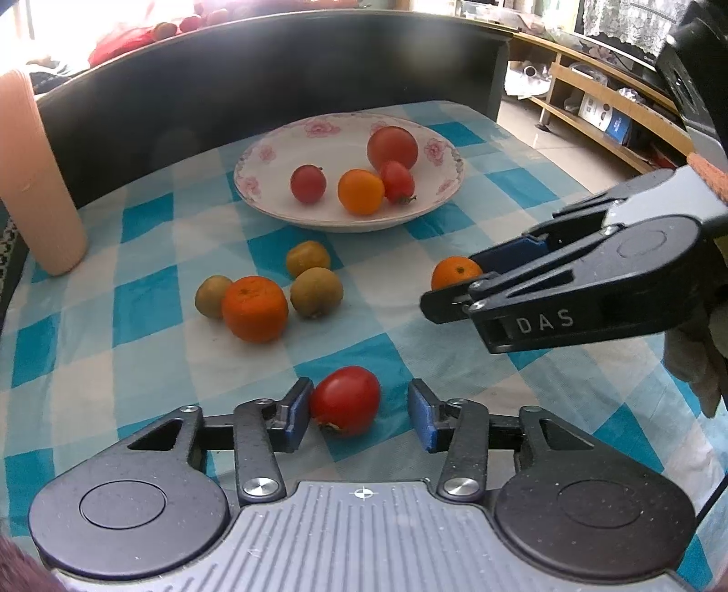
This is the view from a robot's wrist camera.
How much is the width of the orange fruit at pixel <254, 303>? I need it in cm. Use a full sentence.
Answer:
The physical width of the orange fruit at pixel <254, 303> comes out to 3.6 cm.
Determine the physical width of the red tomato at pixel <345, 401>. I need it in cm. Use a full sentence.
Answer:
The real-world width of the red tomato at pixel <345, 401> is close to 2.8 cm.
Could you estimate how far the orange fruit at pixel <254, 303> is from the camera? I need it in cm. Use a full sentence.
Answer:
The orange fruit at pixel <254, 303> has a depth from the camera of 16.9 cm.
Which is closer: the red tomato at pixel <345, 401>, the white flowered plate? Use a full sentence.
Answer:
Between the red tomato at pixel <345, 401> and the white flowered plate, the one more in the foreground is the red tomato.
